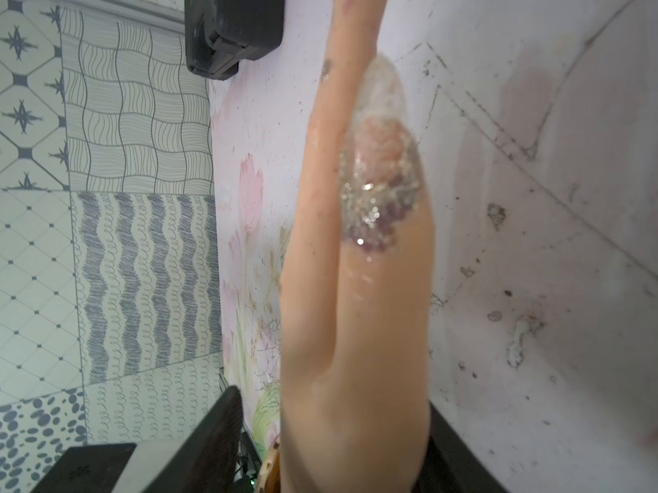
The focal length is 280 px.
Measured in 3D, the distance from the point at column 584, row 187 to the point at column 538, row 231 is 0.019m.
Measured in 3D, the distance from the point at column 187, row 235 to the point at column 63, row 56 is 0.371m.
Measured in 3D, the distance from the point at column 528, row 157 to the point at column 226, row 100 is 0.487m.
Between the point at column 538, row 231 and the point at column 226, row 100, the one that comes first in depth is the point at column 538, row 231.
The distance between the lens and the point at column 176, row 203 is 0.596m.
